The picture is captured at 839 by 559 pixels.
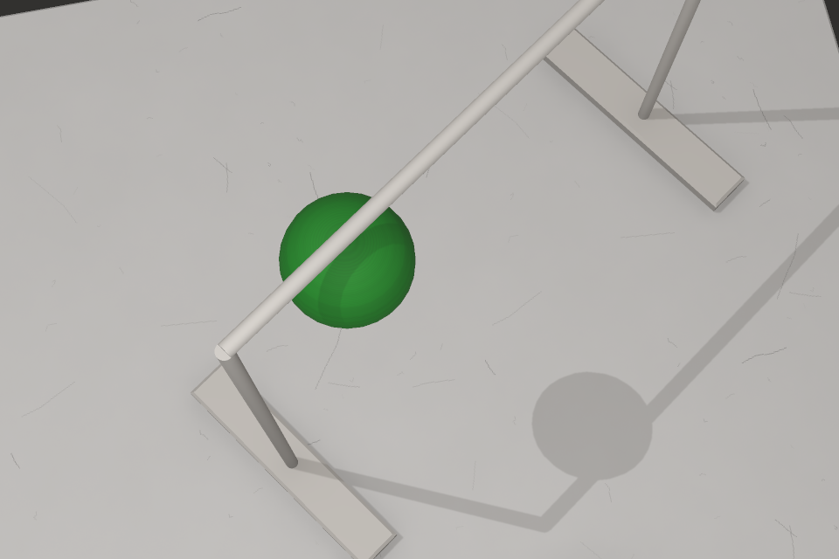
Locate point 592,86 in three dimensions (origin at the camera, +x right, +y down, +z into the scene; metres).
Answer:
(0.119, -0.133, 0.959)

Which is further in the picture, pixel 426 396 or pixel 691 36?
pixel 691 36

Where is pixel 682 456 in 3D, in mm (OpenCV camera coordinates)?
(171, 115, 904)

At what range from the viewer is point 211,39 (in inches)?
38.56

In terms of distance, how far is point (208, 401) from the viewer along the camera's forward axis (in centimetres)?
90.0

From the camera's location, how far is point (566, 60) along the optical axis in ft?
3.16

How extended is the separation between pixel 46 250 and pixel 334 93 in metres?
0.22

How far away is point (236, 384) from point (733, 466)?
41.2cm

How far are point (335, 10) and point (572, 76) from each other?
17.5cm

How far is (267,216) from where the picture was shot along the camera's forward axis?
3.102ft

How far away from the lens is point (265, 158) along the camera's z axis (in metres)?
0.96

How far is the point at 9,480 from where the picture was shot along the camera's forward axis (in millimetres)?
897

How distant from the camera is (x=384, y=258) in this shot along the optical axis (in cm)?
59.5

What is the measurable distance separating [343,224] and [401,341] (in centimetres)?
35.2

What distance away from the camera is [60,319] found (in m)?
0.93

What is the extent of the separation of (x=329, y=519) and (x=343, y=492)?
19mm

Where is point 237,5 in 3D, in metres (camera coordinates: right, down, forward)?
(-0.130, -0.195, 0.986)

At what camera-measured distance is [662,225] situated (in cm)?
94.6

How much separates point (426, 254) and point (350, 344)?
80 millimetres
